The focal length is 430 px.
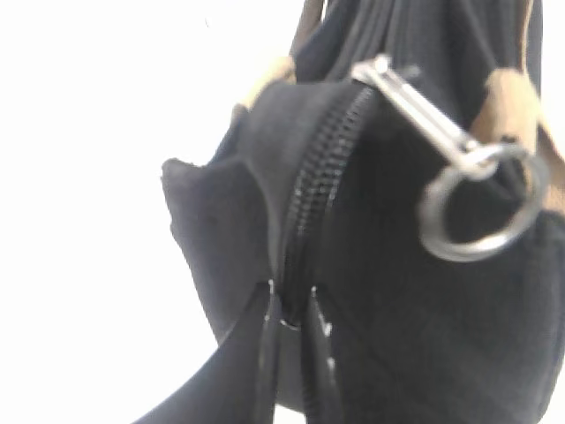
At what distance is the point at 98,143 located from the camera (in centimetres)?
38.5

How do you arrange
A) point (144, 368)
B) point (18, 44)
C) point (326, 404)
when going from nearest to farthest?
point (326, 404) < point (144, 368) < point (18, 44)

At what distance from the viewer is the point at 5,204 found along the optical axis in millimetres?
352

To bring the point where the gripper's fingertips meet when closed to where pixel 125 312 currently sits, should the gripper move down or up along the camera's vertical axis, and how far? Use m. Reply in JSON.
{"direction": "down", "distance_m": 0.041}

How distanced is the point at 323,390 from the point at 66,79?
42.9 centimetres

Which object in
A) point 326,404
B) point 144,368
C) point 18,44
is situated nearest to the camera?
point 326,404

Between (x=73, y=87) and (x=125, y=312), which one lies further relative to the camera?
(x=73, y=87)

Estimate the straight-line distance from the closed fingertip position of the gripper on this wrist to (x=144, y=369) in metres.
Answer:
0.183

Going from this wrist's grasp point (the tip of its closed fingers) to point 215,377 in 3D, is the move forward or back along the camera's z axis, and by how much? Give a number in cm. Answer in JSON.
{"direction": "back", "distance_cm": 4.6}

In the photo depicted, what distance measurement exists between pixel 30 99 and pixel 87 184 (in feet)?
0.358

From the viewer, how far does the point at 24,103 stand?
1.282ft

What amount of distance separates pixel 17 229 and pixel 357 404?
13.57 inches

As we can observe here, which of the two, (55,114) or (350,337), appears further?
(55,114)

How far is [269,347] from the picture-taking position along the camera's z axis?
8.5 cm

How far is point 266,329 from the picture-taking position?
8.9cm

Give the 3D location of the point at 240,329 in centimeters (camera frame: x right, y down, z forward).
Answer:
(-0.9, 2.8, 9.2)

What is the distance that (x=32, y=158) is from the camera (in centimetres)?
38.1

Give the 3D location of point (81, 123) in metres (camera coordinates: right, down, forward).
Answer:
(-0.187, -0.070, 0.401)

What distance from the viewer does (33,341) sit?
0.283 metres

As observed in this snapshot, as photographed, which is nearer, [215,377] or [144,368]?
[215,377]

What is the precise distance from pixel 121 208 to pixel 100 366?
0.117 meters

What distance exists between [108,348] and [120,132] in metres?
0.195

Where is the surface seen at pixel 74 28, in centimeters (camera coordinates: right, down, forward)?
(-19.6, -15.9, 40.7)

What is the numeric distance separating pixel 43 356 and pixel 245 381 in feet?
0.855

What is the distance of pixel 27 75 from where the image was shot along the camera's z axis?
385 millimetres

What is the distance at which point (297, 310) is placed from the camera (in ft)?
0.338

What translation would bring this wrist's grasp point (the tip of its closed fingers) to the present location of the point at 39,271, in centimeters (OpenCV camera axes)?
(-17.7, 1.9, 19.0)
